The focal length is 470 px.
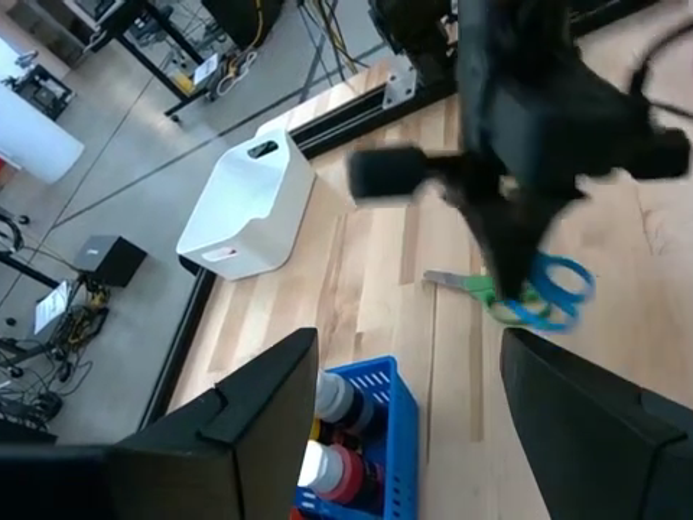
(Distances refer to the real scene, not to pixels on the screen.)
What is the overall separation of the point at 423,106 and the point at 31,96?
653.5 centimetres

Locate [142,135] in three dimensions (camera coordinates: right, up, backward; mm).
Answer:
(-2215, 1358, -5189)

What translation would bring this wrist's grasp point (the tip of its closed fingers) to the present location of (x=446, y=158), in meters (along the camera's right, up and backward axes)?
(0.041, 0.078, -0.153)

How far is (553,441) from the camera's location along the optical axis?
80mm

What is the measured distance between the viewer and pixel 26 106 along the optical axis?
5253 mm

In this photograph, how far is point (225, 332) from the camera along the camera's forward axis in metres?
0.600

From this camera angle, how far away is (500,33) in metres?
0.223

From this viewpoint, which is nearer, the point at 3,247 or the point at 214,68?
the point at 3,247

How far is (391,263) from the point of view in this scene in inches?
19.22

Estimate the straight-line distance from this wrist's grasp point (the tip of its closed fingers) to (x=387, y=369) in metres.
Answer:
0.251

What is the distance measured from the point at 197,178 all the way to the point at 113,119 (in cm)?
287.8

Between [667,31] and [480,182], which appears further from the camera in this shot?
[667,31]

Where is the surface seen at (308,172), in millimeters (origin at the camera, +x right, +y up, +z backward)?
(-53, 124, -670)

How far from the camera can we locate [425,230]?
1.595 ft

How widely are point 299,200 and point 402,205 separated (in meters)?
0.169

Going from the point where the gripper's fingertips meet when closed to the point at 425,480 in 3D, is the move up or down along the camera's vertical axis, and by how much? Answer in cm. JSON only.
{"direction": "down", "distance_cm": 14.1}

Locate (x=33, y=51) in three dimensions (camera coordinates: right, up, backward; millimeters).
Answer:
(-3596, 2405, -5542)

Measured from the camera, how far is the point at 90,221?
4504 mm

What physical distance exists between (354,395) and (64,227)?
5.406m

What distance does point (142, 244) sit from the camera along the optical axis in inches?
137.64

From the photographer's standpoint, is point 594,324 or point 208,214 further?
point 208,214

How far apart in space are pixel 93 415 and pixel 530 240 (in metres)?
2.868

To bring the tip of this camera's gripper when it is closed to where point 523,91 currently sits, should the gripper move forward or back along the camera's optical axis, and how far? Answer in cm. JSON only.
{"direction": "forward", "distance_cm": 9.7}

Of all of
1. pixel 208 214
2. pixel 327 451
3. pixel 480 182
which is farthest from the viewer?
pixel 208 214

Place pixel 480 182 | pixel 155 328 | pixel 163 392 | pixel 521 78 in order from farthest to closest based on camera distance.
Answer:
pixel 155 328, pixel 163 392, pixel 480 182, pixel 521 78

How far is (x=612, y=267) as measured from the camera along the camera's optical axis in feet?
1.118

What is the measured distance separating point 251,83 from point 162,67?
1.269 metres
